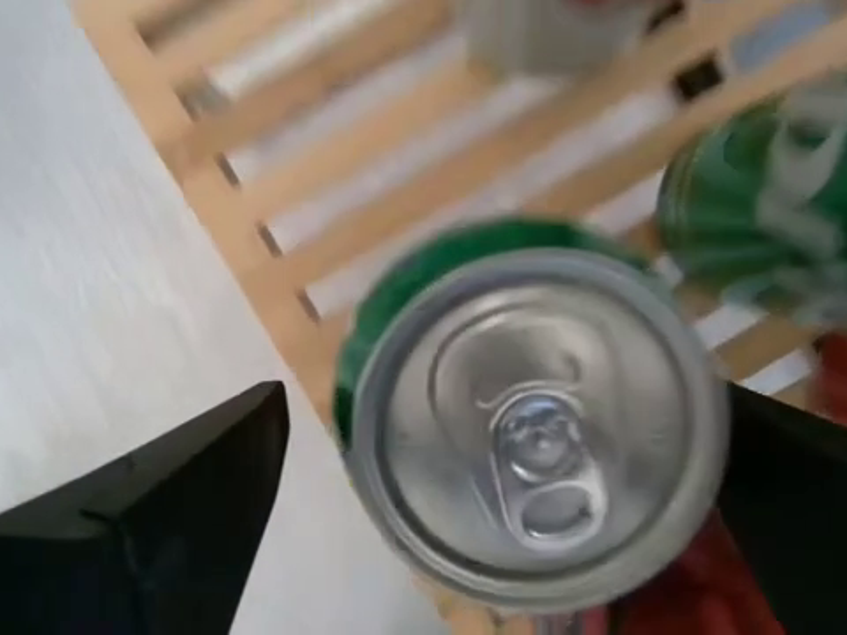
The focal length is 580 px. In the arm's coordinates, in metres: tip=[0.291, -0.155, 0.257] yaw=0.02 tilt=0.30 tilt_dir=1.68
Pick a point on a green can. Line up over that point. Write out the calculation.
Green can: at (832, 203)
Going straight down, the gripper lands at: (473, 356)
Error right in the picture ~ 0.067 m
Error up in the picture ~ 0.040 m
Picture right, in the arm's axes = (cos(yaw), sin(yaw)) = (cos(0.02), sin(0.02)) = (1.000, 0.020)
Picture up, in the arm's axes = (-sin(yaw), cos(yaw)) = (-0.020, 1.000)
Move = error right * picture right + error up * picture up = 0.067 * (1.000, 0.020) + 0.040 * (-0.020, 1.000) = (0.066, 0.041) m
Goal = tip + move = (0.291, -0.155) + (0.066, 0.041) = (0.357, -0.114) m
Distance to move = sqrt(0.066**2 + 0.041**2) = 0.078 m
Already lined up (within 0.02 m)? 0.078 >= 0.02, so no
